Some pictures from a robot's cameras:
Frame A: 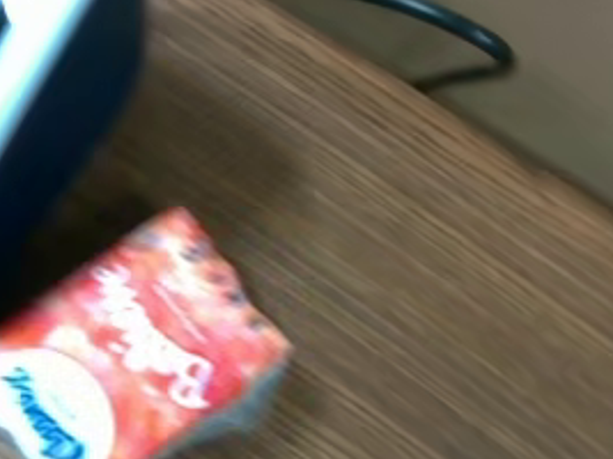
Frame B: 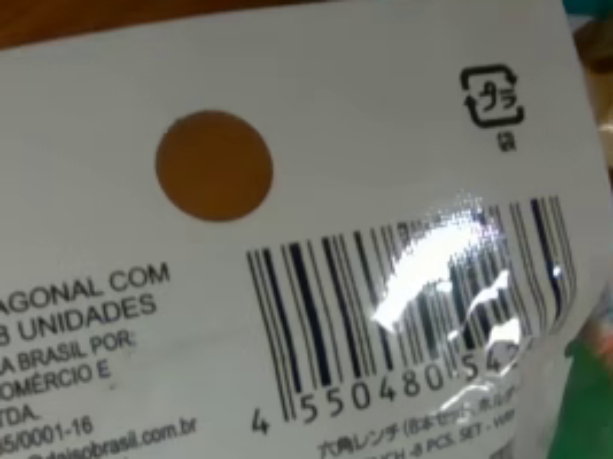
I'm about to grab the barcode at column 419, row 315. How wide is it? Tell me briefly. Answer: Maybe 1.3 cm.
